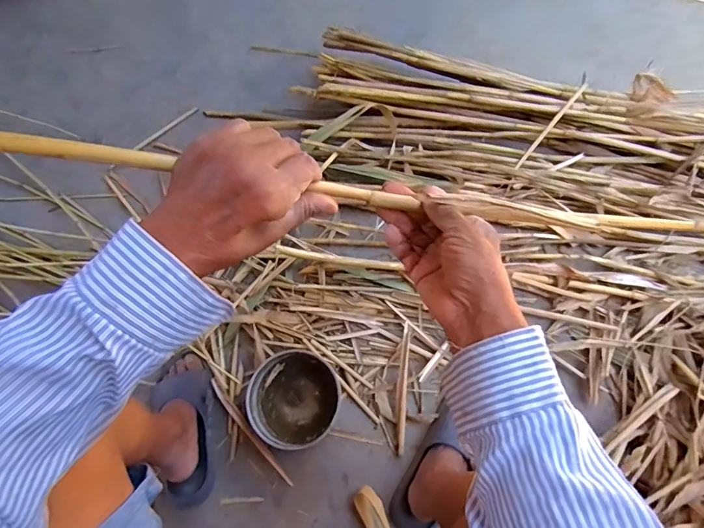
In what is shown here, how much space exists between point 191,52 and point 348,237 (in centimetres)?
62.1

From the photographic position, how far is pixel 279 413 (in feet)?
2.553

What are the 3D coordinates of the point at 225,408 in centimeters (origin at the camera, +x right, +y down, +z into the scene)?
(-23.7, 27.1, 80.1)

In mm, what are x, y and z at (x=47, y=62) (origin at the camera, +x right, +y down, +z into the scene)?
(-731, -485, 1028)

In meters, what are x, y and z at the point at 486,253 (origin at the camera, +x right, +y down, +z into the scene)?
(0.103, -0.008, 0.327)

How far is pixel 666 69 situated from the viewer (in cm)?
106.5

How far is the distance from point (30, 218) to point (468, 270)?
1.045 metres

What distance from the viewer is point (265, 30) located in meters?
1.048

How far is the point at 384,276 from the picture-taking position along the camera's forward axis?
84.0 cm

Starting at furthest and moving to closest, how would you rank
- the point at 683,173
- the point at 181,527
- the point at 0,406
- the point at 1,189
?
1. the point at 1,189
2. the point at 683,173
3. the point at 181,527
4. the point at 0,406

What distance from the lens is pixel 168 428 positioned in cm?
65.2

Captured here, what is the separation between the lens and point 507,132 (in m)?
0.885

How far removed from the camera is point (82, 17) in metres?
1.088

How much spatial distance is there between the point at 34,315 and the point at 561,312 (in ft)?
2.680

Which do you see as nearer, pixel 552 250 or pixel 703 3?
pixel 552 250

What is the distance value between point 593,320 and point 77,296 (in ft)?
2.754

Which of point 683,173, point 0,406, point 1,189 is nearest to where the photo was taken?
point 0,406

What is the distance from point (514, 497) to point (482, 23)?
111.3 centimetres

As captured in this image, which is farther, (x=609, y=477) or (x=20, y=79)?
(x=20, y=79)

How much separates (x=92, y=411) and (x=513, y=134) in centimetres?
86.7

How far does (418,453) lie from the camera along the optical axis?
0.751 m

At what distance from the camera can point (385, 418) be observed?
778mm

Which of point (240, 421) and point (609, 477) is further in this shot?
point (240, 421)
